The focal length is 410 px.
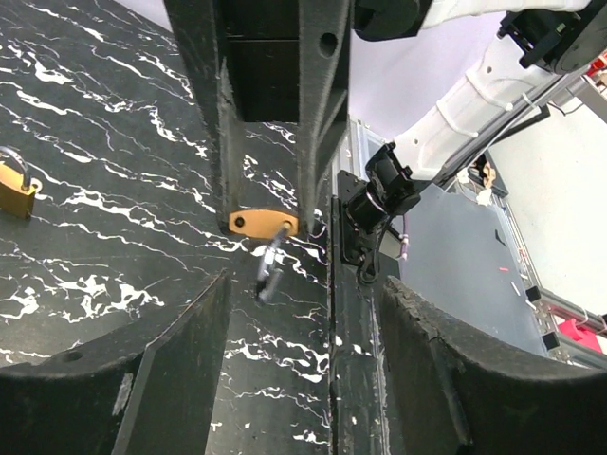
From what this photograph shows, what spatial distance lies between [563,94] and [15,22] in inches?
35.79

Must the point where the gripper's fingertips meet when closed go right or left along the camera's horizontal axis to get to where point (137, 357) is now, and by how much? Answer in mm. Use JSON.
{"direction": "left", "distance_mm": 29}

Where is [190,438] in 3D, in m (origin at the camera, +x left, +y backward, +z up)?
(0.028, -0.099, -0.051)

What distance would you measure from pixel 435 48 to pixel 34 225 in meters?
0.696

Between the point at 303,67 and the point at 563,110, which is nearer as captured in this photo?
the point at 303,67

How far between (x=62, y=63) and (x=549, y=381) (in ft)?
2.070

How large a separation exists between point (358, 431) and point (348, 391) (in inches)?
1.74

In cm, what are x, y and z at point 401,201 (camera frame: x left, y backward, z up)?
(-13.7, -57.1, 3.6)

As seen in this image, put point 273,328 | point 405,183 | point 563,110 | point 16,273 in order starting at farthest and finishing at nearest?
point 563,110 → point 405,183 → point 273,328 → point 16,273

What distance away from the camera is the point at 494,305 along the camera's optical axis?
77.1cm

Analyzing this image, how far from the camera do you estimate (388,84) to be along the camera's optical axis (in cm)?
80.8

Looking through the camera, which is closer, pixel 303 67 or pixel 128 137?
pixel 303 67

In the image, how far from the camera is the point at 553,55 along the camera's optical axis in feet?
1.361

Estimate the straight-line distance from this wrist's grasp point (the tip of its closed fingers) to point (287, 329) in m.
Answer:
0.351

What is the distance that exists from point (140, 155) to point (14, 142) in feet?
0.426

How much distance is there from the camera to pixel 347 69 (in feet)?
0.625

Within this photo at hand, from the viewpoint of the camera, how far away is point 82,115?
0.498 m

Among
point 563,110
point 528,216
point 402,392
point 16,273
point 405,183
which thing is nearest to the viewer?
point 402,392

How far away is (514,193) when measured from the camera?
2.895 m

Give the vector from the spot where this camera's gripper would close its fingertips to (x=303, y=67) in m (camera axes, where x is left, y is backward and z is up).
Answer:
(0.000, -0.020, 0.085)

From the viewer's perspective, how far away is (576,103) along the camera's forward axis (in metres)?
0.825

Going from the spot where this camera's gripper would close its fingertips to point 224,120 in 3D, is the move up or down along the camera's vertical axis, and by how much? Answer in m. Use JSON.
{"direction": "up", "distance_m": 0.066}

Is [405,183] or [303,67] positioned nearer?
[303,67]

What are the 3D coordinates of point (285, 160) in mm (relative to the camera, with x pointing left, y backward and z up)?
(30, -666, 108)

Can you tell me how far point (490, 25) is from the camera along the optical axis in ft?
2.348

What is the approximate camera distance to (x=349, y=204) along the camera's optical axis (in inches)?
25.82

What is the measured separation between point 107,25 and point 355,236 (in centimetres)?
49.2
